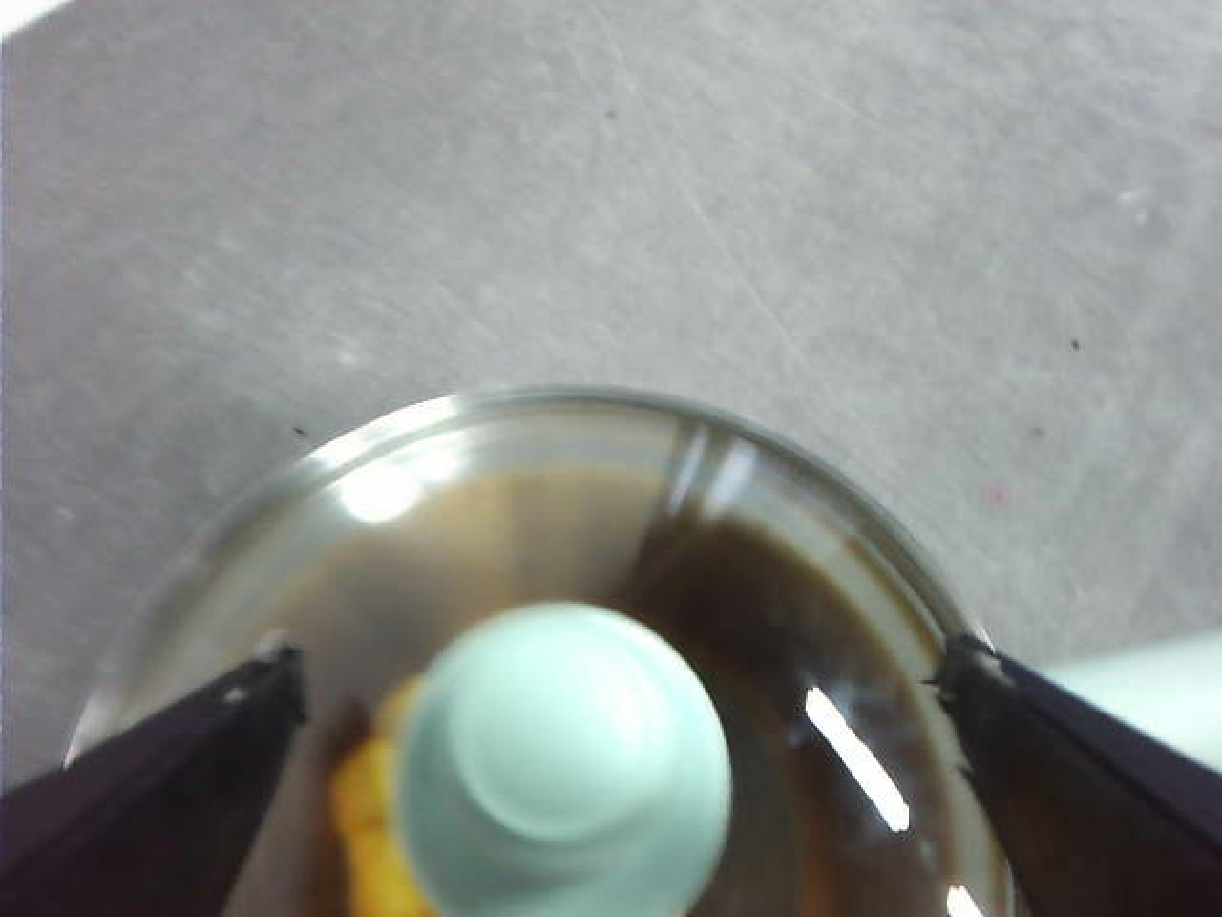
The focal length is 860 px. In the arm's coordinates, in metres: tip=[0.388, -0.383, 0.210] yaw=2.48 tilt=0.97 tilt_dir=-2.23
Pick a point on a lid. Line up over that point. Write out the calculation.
Lid: at (764, 575)
Where the gripper would land: (632, 667)
Offset right in the picture ≈ 0.025 m
Offset up in the picture ≈ 0.030 m
Picture right, in the arm's axes = (cos(yaw), sin(yaw)) = (cos(2.48), sin(2.48)) = (-0.789, 0.614)
Picture up, in the arm's axes = (-sin(yaw), cos(yaw)) = (-0.614, -0.789)
Move = offset right × picture right + offset up × picture up = 0.025 × (-0.789, 0.614) + 0.030 × (-0.614, -0.789) = (-0.038, -0.008) m
New position = tip + move = (0.388, -0.383) + (-0.038, -0.008) = (0.350, -0.391) m
Distance to move = √((-0.038)² + (-0.008)²) = 0.039 m
Lined up before the move (within 0.02 m)? 0.039 ≥ 0.02, so no
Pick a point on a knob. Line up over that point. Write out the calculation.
Knob: at (568, 767)
Where the gripper would land: (632, 667)
Offset right in the picture ≈ -0.008 m
Offset up in the picture ≈ -0.016 m
Picture right, in the arm's axes = (cos(yaw), sin(yaw)) = (cos(2.48), sin(2.48)) = (-0.789, 0.614)
Picture up, in the arm's axes = (-sin(yaw), cos(yaw)) = (-0.614, -0.789)
Move = offset right × picture right + offset up × picture up = -0.008 × (-0.789, 0.614) + (-0.016) × (-0.614, -0.789) = (0.016, 0.008) m
New position = tip + move = (0.388, -0.383) + (0.016, 0.008) = (0.404, -0.375) m
Distance to move = √(0.016² + 0.008²) = 0.018 m
Lined up before the move (within 0.02 m)? 0.018 < 0.02, so yes
